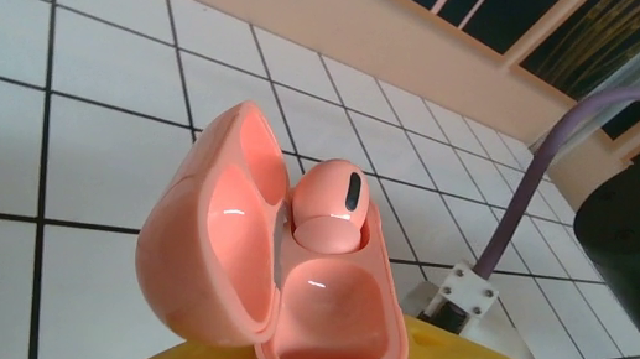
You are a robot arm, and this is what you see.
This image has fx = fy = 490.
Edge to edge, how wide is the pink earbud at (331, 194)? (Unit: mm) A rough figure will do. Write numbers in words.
Fifteen millimetres.
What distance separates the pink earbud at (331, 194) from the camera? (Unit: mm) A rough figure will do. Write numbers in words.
Ninety-one millimetres.
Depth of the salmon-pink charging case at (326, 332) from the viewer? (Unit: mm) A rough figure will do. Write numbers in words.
Seventy-four millimetres.
